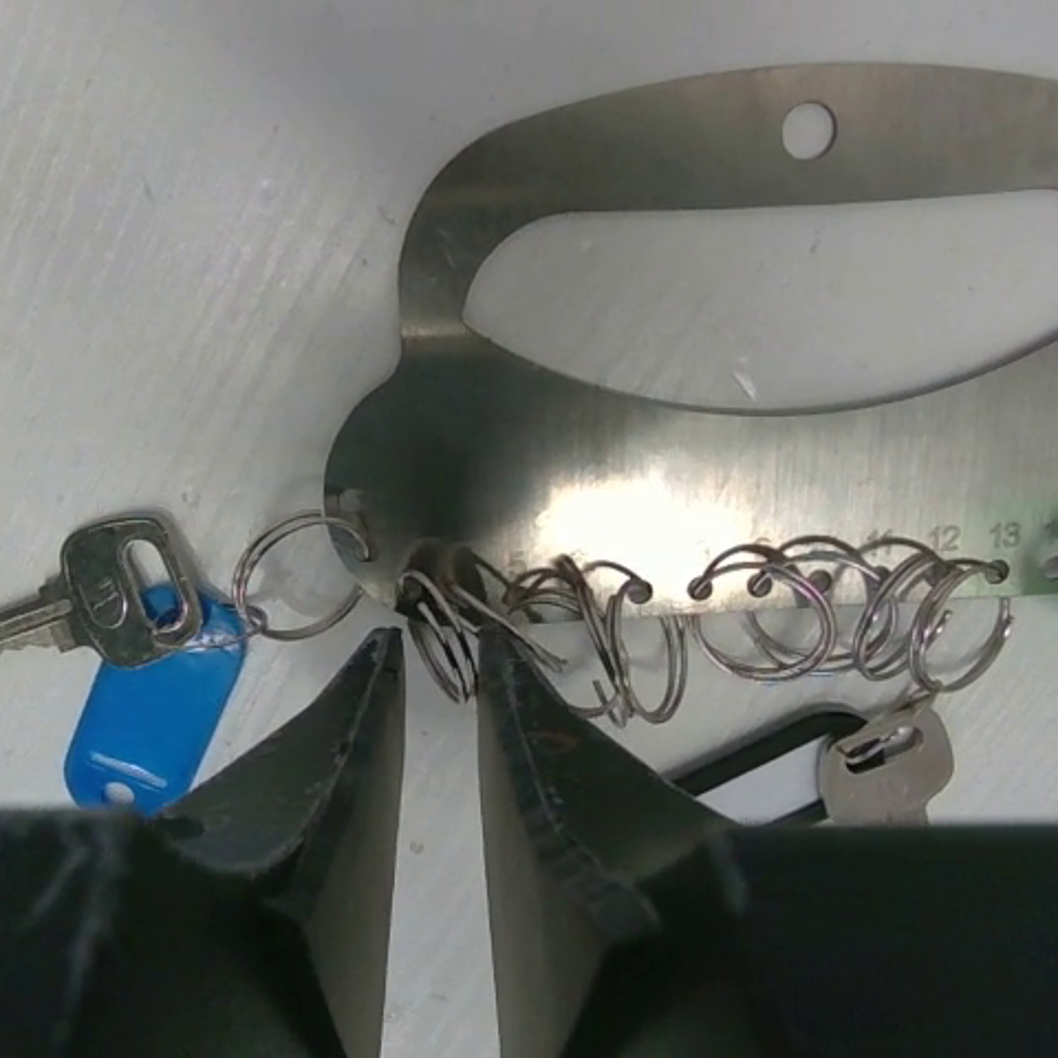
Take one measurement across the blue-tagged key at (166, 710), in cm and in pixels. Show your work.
Real span ~ 2.2 cm
Endpoints: (96, 680), (213, 731)
Apparent span = sqrt((213 - 96)**2 + (731 - 680)**2) = 128 px
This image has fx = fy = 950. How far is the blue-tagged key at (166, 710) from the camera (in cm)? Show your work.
Distance from the camera = focal length * real span / apparent span = 950 * 2.2 / 128 = 16.3 cm
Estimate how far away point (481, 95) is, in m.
0.139
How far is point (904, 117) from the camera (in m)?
0.141
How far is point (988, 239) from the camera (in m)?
0.146
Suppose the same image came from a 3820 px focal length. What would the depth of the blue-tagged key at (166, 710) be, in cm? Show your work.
Distance from the camera = focal length * real span / apparent span = 3820 * 2.2 / 128 = 65.7 cm
